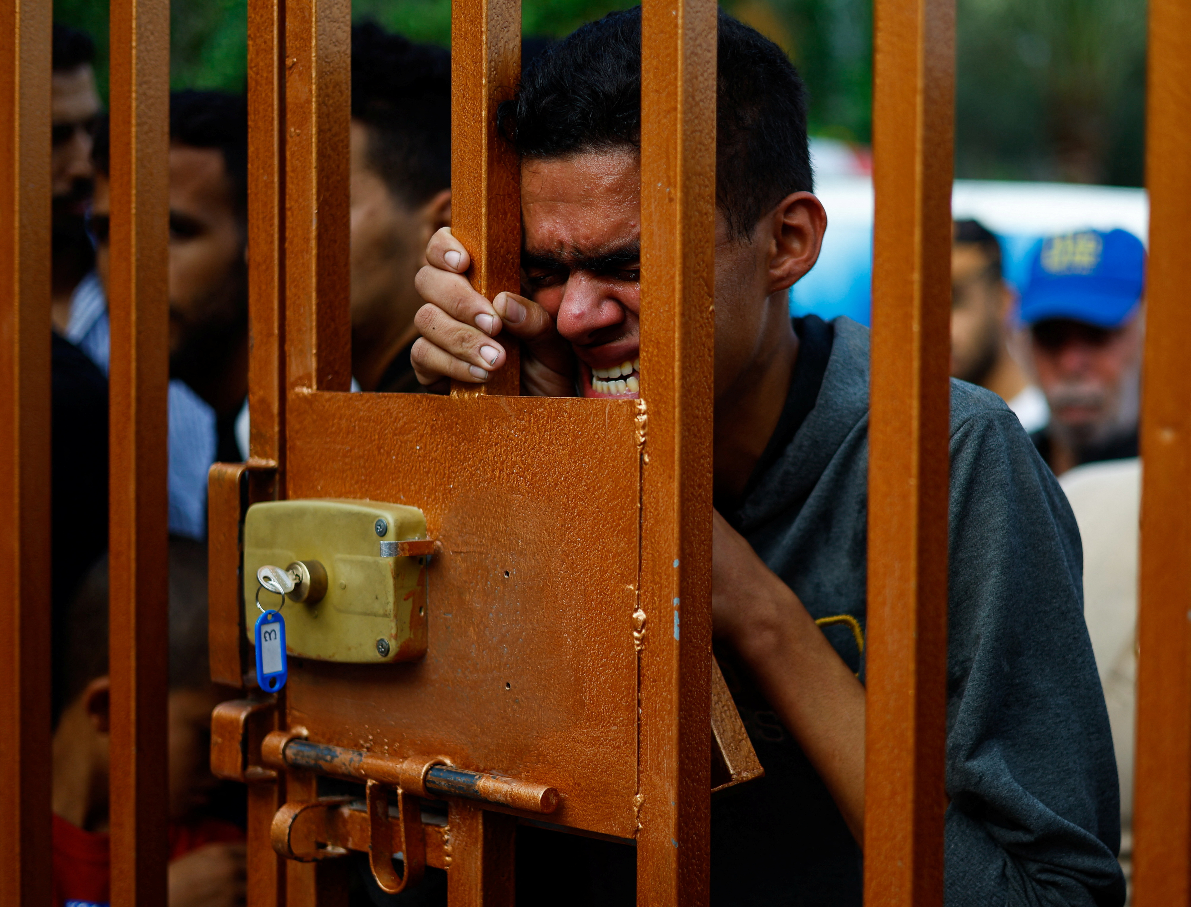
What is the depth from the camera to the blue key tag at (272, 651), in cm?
237.8
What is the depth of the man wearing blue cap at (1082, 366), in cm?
548.8
